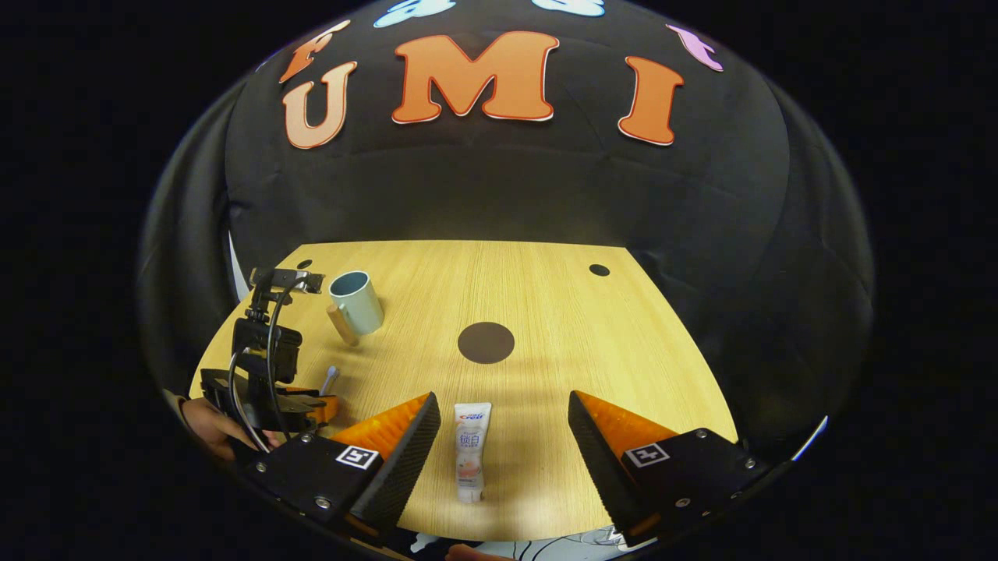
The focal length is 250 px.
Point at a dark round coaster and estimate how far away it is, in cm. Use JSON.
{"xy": [486, 343], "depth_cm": 36.8}
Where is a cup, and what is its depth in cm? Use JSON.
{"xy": [356, 300], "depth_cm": 33.8}
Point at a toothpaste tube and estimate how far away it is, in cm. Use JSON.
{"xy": [472, 447], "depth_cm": 21.4}
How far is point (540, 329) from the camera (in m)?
0.392
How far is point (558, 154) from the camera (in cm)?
46.9
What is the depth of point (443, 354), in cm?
35.1
